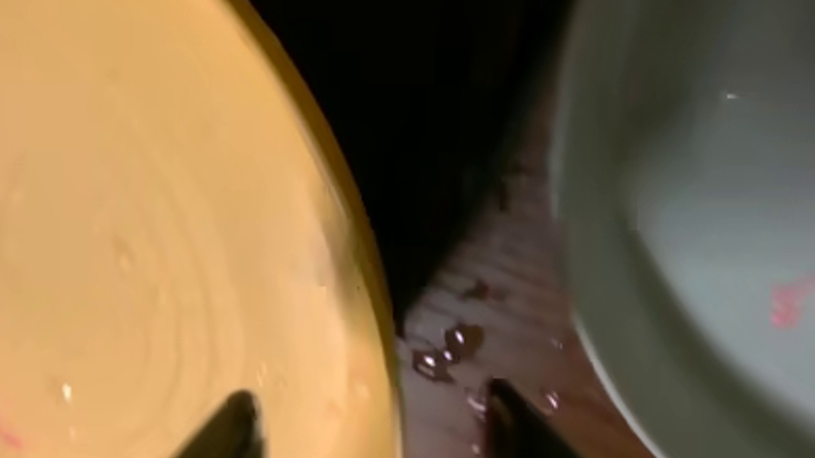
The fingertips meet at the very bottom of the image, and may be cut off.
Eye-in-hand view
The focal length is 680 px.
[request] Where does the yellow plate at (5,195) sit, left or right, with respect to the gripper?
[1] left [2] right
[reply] 1
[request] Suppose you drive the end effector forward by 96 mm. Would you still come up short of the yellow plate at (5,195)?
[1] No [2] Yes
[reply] 1
